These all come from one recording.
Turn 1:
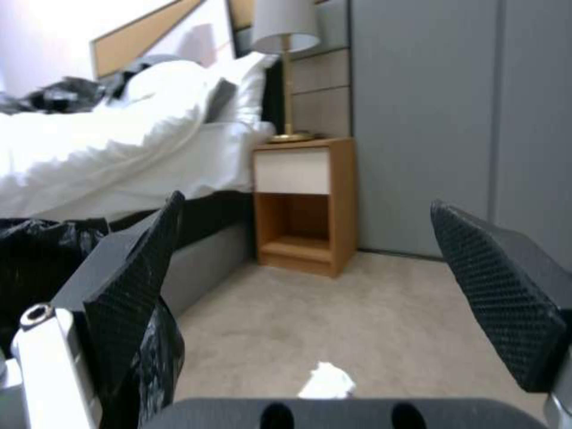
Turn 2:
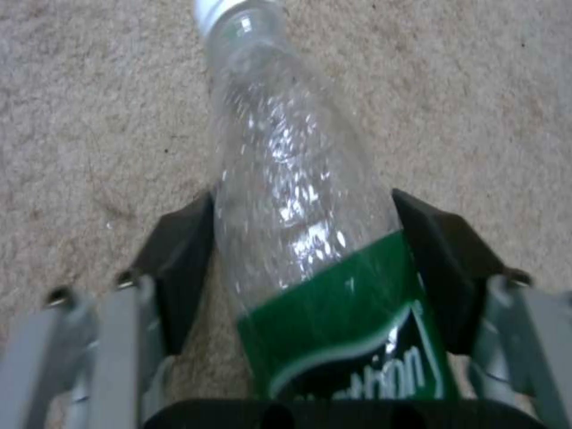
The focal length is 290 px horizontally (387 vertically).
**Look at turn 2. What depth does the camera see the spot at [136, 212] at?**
127 mm.

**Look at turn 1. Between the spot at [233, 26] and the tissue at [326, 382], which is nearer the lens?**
The tissue at [326, 382].

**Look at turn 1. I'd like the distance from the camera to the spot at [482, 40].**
1066 mm.

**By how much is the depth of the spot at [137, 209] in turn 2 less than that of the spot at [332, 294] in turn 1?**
955 mm.

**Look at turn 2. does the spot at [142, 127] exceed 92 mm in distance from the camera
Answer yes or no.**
Yes.

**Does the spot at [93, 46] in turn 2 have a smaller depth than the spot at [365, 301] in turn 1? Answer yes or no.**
Yes.

